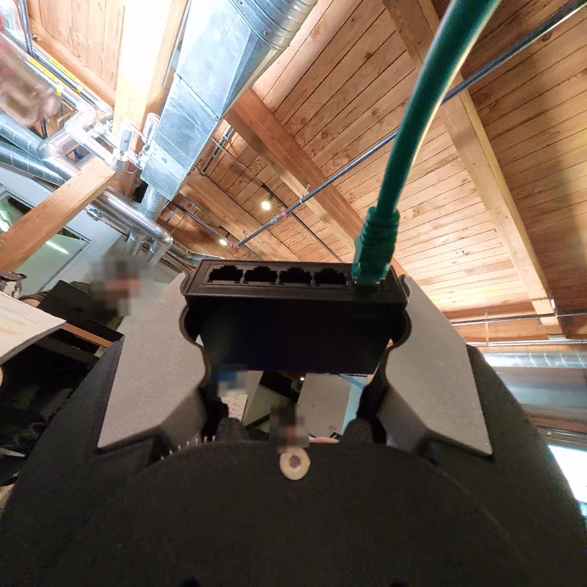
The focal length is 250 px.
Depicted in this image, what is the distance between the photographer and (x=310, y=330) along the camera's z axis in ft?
0.341

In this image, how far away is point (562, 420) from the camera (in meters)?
4.725

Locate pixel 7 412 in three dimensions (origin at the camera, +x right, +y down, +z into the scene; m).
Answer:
(-1.551, 0.648, 1.336)

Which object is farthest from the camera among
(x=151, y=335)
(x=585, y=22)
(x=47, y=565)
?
(x=585, y=22)

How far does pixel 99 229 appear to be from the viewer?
10.984ft

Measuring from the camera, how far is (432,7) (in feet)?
4.683

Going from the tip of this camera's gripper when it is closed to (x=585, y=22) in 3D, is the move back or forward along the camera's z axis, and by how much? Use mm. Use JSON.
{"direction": "forward", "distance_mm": 1199}

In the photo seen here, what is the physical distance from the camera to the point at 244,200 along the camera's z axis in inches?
128.96

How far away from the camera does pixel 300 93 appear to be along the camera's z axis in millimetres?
2063

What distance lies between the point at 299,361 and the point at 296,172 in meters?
2.509

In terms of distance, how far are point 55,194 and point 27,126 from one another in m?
1.303

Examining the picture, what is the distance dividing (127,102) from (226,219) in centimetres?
140.0

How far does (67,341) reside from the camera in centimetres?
126.5

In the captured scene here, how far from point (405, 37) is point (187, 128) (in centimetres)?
142.3

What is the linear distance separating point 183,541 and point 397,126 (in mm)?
2599

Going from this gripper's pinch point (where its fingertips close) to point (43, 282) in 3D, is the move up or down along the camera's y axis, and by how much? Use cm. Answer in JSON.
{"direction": "up", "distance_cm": 12.0}

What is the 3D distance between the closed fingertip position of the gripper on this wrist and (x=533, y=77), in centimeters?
250.2

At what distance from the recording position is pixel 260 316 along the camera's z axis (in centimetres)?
10.0

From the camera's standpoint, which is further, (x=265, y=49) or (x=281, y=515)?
(x=265, y=49)

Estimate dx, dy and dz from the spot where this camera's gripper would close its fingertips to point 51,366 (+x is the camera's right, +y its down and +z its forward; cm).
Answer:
(-136.7, 42.5, 123.8)

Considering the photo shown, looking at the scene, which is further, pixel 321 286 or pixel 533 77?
pixel 533 77

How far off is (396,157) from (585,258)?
12.197 feet

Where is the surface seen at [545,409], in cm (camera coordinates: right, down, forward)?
(502.9, 231.2, 490.7)

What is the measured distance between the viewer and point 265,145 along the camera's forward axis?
2133mm

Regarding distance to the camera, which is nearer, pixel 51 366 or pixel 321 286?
pixel 321 286

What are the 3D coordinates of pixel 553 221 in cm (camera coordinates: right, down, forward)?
(236.7, -65.8, 224.2)

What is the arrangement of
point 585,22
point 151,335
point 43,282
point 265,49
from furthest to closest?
point 43,282
point 585,22
point 265,49
point 151,335
